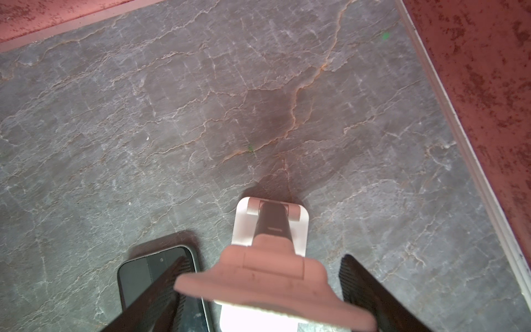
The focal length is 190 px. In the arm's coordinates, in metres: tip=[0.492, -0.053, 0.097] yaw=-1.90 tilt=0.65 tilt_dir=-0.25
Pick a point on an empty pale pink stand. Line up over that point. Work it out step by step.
Empty pale pink stand: pixel (244, 224)
Spot straight below the gripper: (265, 235)
Gap right in the picture: about -0.018 m
Gap up in the picture: about 0.011 m
Picture right, in the arm's axes = (cos(yaw), sin(yaw)) = (cos(-1.90), sin(-1.90)) = (-0.323, -0.946)
Picture up, in the arm's axes = (-sin(yaw), cos(yaw)) = (0.946, -0.323)
Move = gap right * picture right + gap up * picture up = -0.018 * (-0.323, -0.946) + 0.011 * (0.946, -0.323) = (0.016, 0.013) m
New position = tip + move = (0.492, -0.053) + (0.016, 0.013) = (0.508, -0.040) m
Distance to move = sqrt(0.016^2 + 0.013^2) = 0.021 m
Lined up before moving (within 0.02 m)? 0.021 >= 0.02, so no
